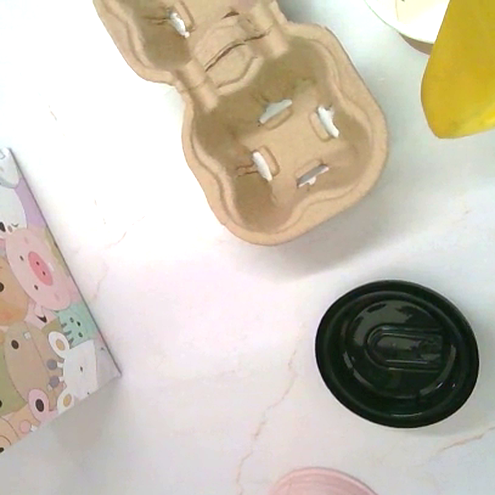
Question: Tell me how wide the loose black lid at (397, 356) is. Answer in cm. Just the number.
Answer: 8.9

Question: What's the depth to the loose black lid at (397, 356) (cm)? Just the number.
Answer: 29.1

